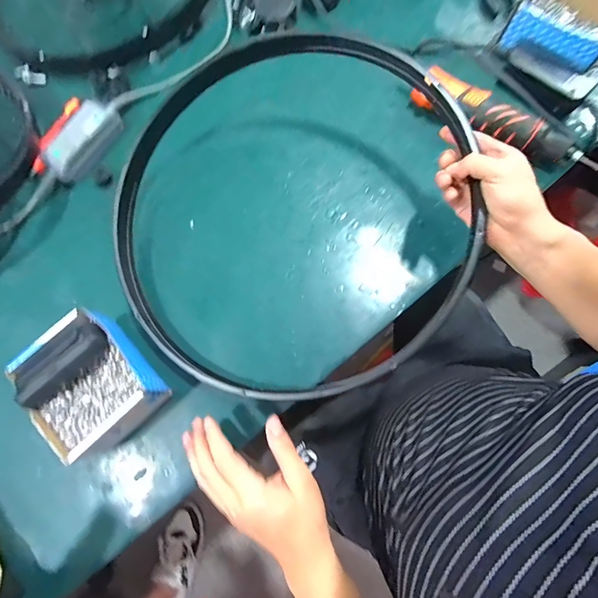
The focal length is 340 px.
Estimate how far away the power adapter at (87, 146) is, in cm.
50.3
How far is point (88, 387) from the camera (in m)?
0.362
